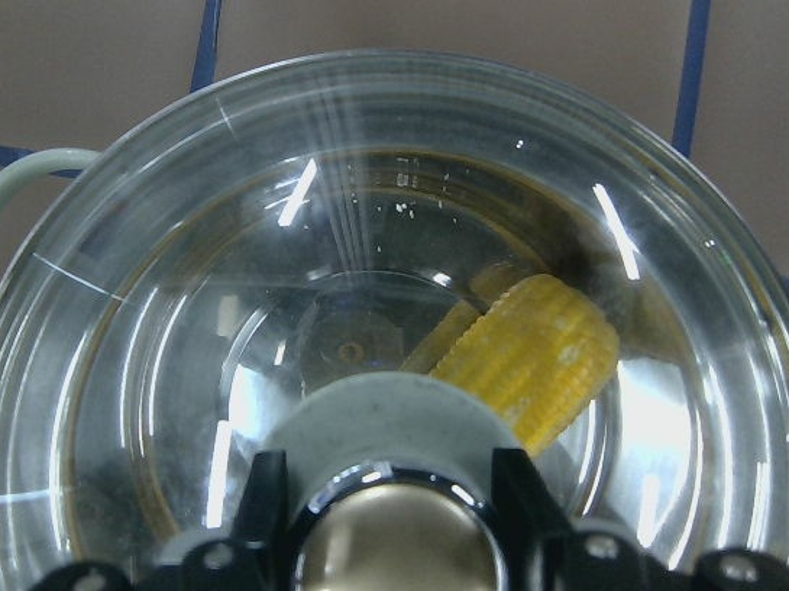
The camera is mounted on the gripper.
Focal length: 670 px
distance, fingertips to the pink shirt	no pink shirt in view
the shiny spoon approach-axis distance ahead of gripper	shiny spoon not visible
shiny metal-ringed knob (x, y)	(394, 556)
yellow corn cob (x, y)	(533, 352)
